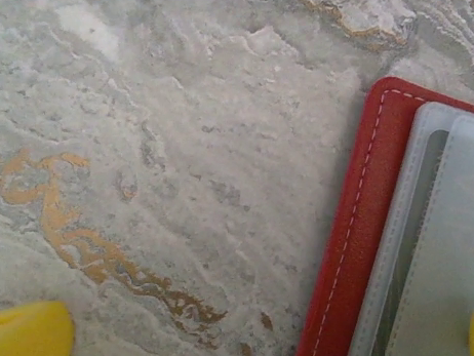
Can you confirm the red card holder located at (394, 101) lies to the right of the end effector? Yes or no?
yes
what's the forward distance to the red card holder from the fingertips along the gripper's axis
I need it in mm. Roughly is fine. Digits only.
29
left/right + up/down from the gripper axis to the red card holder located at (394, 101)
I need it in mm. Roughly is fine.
right by 31 and up by 45
